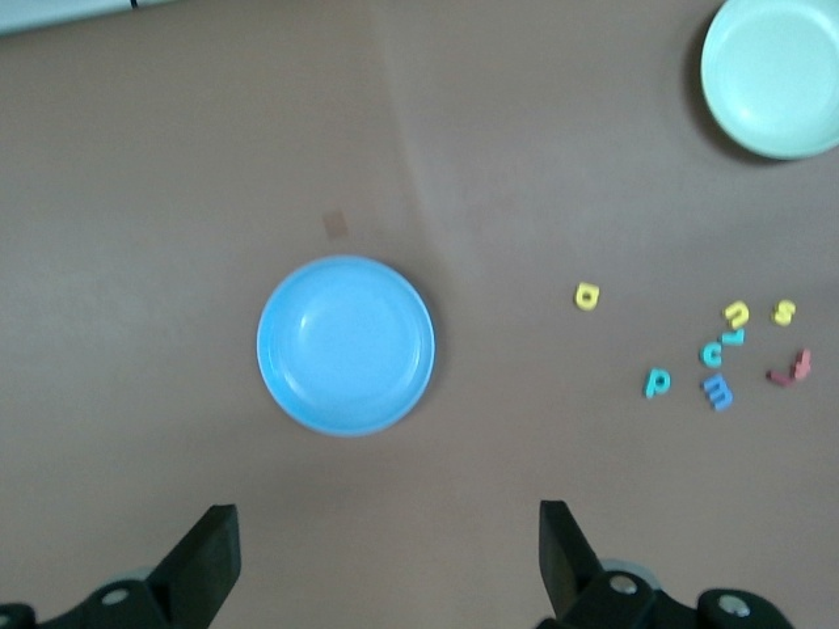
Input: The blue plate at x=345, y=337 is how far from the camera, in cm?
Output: Approximately 58.3 centimeters.
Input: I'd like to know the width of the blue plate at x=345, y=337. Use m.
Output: Roughly 0.196 meters.
